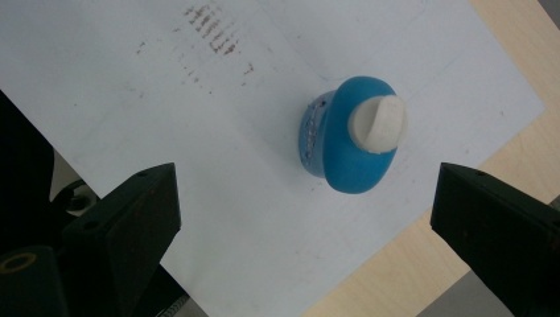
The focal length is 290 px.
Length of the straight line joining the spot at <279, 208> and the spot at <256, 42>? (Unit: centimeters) 20.4 centimetres
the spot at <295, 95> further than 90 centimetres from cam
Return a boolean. False
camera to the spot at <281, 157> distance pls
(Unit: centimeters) 35.6 centimetres
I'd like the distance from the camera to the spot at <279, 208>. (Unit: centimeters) 35.9 centimetres
